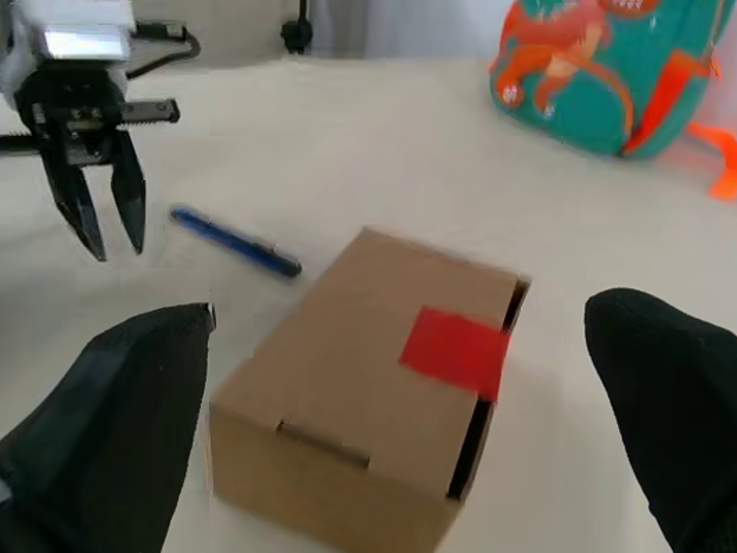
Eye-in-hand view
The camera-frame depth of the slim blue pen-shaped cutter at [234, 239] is 37.6 centimetres.
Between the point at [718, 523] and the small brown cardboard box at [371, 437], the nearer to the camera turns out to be the point at [718, 523].
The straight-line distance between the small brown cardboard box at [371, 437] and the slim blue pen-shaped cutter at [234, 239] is 22.6 centimetres.
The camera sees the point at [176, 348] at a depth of 8.4 centimetres.
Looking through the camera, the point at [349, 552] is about 20.6 centimetres away.
